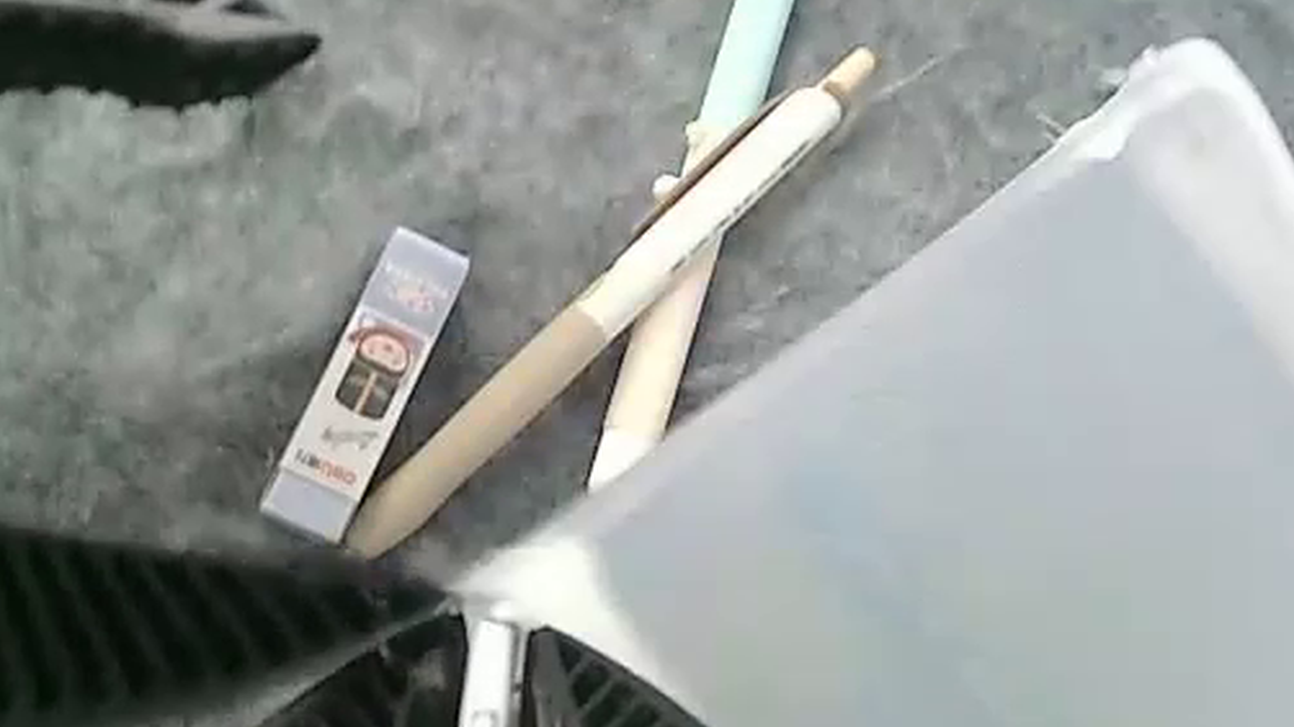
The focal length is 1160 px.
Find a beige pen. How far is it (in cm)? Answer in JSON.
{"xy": [761, 150], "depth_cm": 24.1}
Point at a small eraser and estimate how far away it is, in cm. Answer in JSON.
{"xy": [336, 447], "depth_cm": 21.5}
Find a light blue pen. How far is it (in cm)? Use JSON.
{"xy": [658, 349], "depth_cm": 23.6}
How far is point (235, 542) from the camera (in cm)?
22.2
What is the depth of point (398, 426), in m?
0.228
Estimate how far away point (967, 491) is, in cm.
23.1
